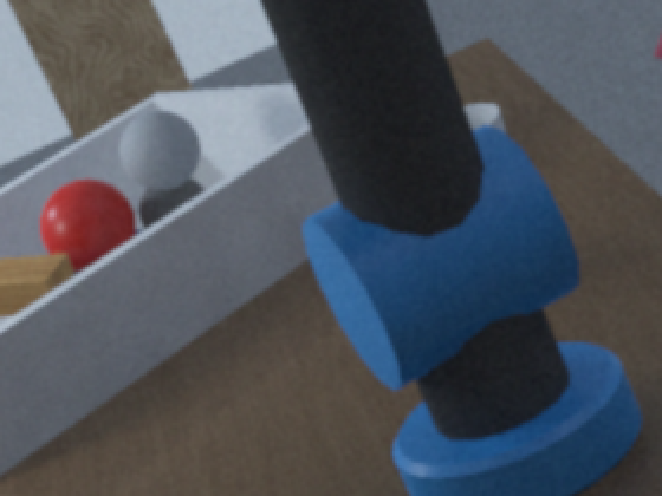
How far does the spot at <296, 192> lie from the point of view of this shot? Around 4.9 feet
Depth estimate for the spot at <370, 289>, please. Around 3.2 feet
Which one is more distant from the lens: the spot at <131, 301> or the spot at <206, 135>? The spot at <206, 135>
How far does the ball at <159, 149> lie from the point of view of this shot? Around 5.1 feet
